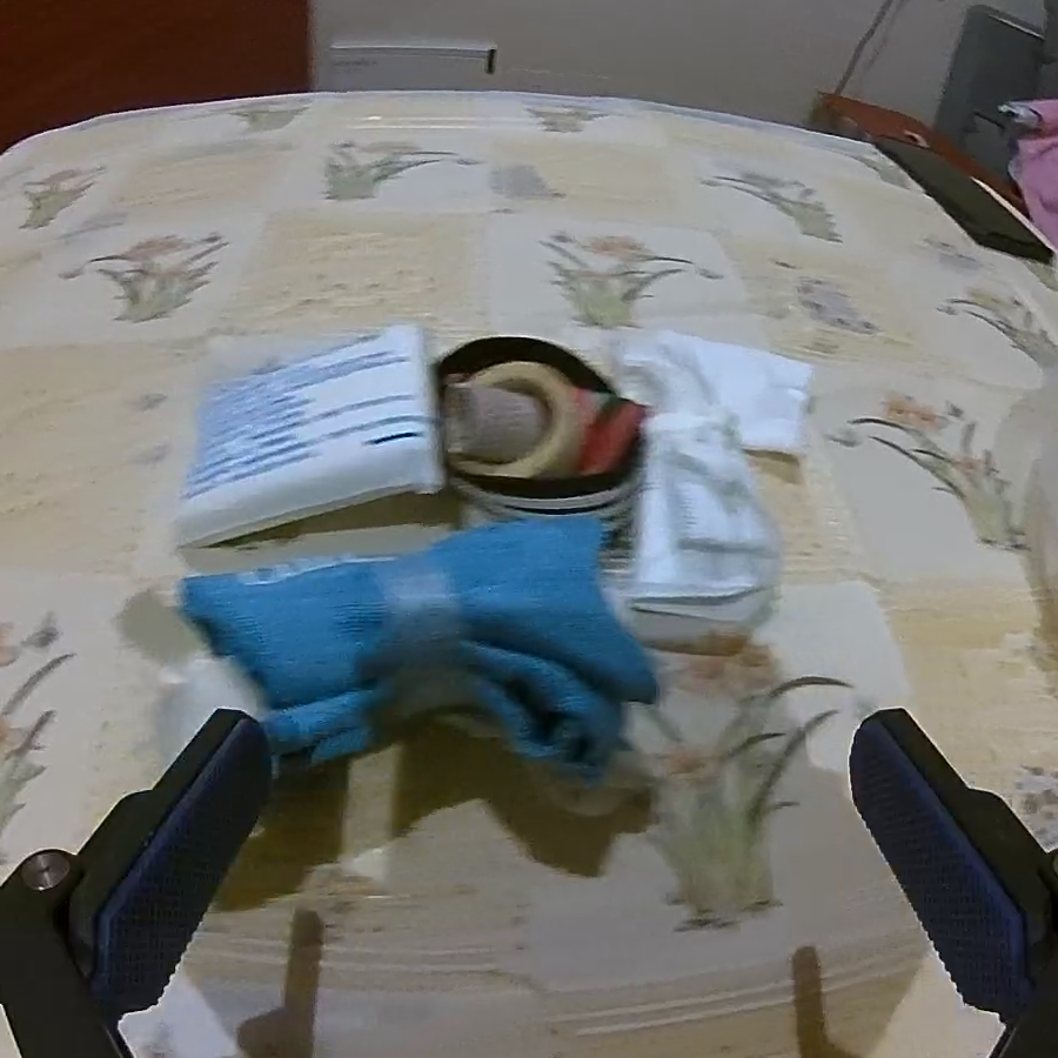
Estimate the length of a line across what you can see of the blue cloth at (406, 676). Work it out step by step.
Real size ≈ 7.4 cm
Opposite edges: (265, 701), (634, 637)
Apparent size = √((634 − 265)² + (701 − 637)²) = 375 px
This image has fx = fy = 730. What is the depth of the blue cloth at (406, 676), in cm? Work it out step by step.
Depth = focal length × real size / apparent size = 730 × 7.4 / 375 = 14.4 cm
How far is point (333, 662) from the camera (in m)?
0.13
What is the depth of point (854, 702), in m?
0.18
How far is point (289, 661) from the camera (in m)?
0.13
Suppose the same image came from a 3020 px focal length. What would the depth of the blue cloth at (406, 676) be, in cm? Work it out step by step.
Depth = focal length × real size / apparent size = 3020 × 7.4 / 375 = 59.6 cm
